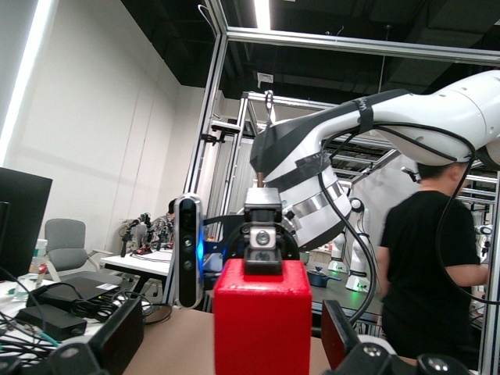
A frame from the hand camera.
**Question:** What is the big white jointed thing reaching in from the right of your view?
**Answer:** A robot arm

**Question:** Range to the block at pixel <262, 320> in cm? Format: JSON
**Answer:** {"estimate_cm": 14.9}

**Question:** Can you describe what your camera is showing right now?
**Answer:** A bright red block-shaped object is close in front of me, with a white robot arm, a metal frame, a person in a black shirt and a cluttered desk in the lab behind it.

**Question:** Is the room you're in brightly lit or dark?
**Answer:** Brightly lit

